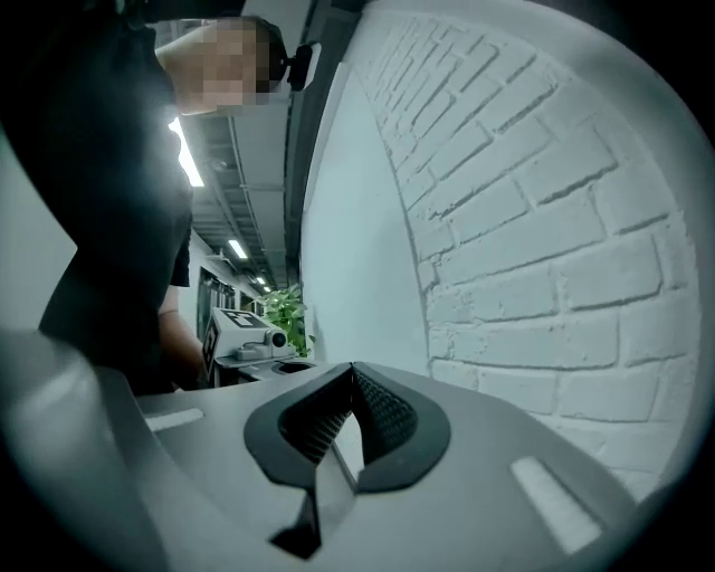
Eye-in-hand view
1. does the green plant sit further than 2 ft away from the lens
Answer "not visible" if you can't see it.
Yes.
